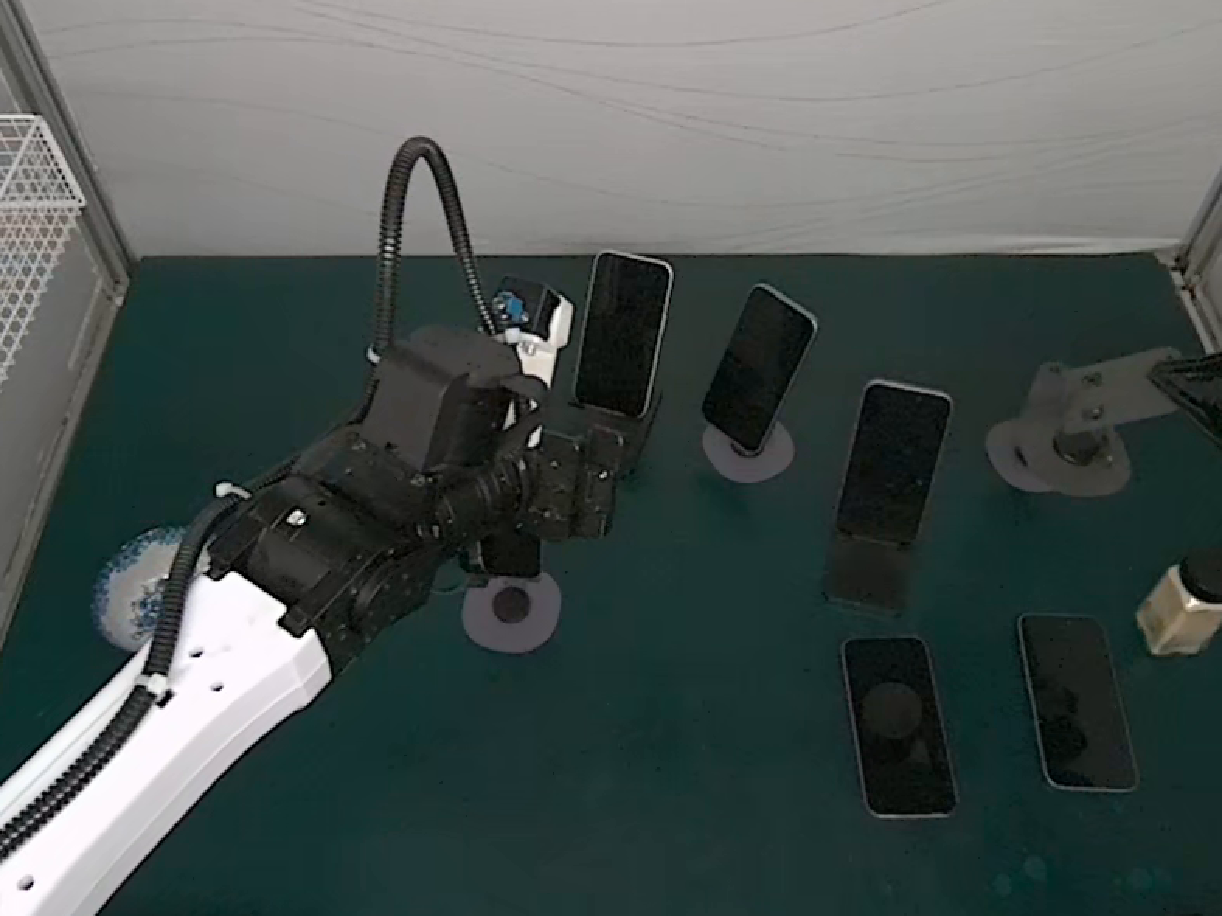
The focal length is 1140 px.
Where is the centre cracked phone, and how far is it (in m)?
(888, 677), 0.939 m
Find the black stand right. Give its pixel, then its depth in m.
(853, 578), 1.011 m
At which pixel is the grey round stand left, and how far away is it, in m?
(508, 612), 0.978 m
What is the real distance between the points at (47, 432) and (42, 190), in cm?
46.7
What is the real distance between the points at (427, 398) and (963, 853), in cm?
58.5
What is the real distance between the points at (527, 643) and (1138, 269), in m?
0.80
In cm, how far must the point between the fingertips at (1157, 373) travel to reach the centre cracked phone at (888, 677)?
32.8
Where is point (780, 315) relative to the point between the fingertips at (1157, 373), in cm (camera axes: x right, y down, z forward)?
-24.0, -4.8, 17.6
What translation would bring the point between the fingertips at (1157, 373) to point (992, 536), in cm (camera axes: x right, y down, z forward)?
-2.2, 15.8, 28.6
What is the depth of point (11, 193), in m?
0.73
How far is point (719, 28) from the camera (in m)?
1.04
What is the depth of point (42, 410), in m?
1.18
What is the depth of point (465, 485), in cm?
56.6
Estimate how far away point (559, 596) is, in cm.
98.7
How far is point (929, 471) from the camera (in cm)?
93.3
